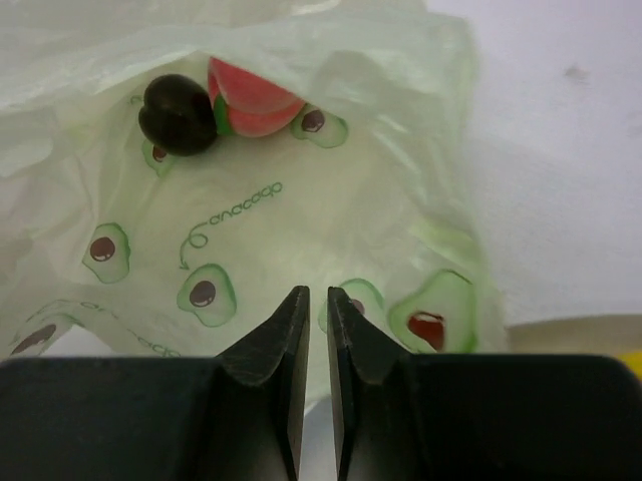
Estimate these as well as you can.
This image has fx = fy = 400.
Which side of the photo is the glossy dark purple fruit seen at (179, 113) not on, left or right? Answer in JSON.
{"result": "right"}

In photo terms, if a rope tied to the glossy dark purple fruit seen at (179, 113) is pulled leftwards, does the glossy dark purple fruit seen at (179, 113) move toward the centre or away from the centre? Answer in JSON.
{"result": "away from the centre"}

